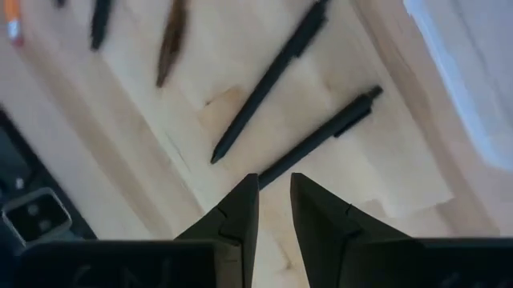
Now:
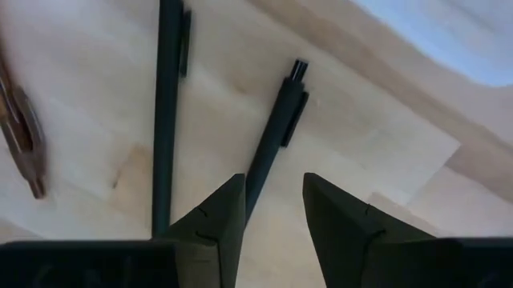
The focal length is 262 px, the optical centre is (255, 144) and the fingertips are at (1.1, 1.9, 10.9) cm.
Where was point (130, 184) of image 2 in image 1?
[216, 109]
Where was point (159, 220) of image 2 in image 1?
[223, 145]
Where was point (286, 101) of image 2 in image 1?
[354, 109]
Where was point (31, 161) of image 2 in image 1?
[167, 60]
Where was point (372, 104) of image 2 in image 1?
[409, 138]
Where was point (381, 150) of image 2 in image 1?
[396, 172]
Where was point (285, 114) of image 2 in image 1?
[348, 117]
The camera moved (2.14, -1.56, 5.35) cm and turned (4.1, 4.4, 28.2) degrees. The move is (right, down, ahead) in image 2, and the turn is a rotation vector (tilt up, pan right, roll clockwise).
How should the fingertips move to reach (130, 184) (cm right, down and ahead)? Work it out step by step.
In image 1: (216, 109)
Lens distortion: small
With the camera's turn undone = (216, 109) rotated by (-4.1, -4.4, -28.2) degrees = (189, 154)
Parallax in x = 189 − 130 = 59 px
Pixels from centre = 189 − 255 = -66 px
Depth = (focal length × move right − pixels from centre × move ahead) ÷ parallax = (262 × 2.14 − (-66) × 5.35) ÷ 59 = (560.68 − (-353.1)) ÷ 59 = 913.78 ÷ 59 = 15.5 cm
Right of the camera = (x − centre x) × depth ÷ focal length = (130 − 255) × 15.5 ÷ 262 = -7.4 cm
Down from the camera = (y − centre y) × depth ÷ focal length = (184 − 144) × 15.5 ÷ 262 = 2.4 cm
From the fingertips = (right, down, depth) − fingertips = (-7.4, 2.4, 15.5) − (1.1, 1.9, 10.9) = (-8.5, 0.5, 4.6) cm
Would closing now pinch that exact spot? no
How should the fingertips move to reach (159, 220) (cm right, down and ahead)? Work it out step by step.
In image 1: (223, 145)
Lens distortion: small
With the camera's turn undone = (223, 145) rotated by (-4.1, -4.4, -28.2) degrees = (212, 183)
Parallax in x = 212 − 159 = 53 px
Pixels from centre = 212 − 255 = -43 px
Depth = (focal length × move right − pixels from centre × move ahead) ÷ parallax = (262 × 2.14 − (-43) × 5.35) ÷ 53 = (560.68 − (-230.05)) ÷ 53 = 790.73 ÷ 53 = 14.9 cm
Right of the camera = (x − centre x) × depth ÷ focal length = (159 − 255) × 14.9 ÷ 262 = -5.5 cm
Down from the camera = (y − centre y) × depth ÷ focal length = (220 − 144) × 14.9 ÷ 262 = 4.3 cm
From the fingertips = (right, down, depth) − fingertips = (-5.5, 4.3, 14.9) − (1.1, 1.9, 10.9) = (-6.6, 2.4, 4.0) cm
Would closing now pinch that exact spot? no
